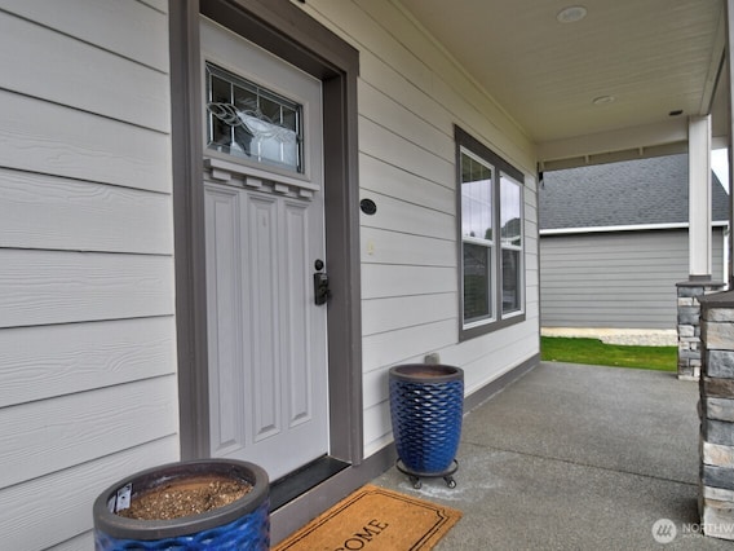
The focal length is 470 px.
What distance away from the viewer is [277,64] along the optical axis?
7.32 ft

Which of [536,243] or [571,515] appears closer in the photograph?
[571,515]

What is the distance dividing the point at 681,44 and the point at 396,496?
3.91 meters

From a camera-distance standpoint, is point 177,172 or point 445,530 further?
point 445,530

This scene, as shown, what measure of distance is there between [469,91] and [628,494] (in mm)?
3292

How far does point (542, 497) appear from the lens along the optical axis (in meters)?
2.38

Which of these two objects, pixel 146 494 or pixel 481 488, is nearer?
pixel 146 494

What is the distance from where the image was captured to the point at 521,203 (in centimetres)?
569

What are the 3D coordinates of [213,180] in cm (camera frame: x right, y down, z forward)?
(-63, -39, 191)

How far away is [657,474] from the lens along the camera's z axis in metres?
2.64

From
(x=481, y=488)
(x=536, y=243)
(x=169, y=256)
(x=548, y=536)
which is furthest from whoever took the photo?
(x=536, y=243)

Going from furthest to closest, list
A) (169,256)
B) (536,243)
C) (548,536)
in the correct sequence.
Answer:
(536,243)
(548,536)
(169,256)

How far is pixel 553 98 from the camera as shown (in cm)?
473

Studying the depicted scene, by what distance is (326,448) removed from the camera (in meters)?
2.52

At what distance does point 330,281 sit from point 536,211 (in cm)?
470

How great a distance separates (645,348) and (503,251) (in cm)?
443

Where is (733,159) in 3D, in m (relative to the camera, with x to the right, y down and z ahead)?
(1.66, -0.52, 2.14)

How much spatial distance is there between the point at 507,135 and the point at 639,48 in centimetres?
158

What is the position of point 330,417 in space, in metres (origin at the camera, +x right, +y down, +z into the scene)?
(-0.20, 0.77, 2.53)

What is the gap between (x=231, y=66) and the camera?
6.50 ft

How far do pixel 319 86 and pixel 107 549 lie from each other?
223 cm

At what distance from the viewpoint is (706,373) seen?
83.1 inches

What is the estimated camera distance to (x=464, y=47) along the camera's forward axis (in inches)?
142
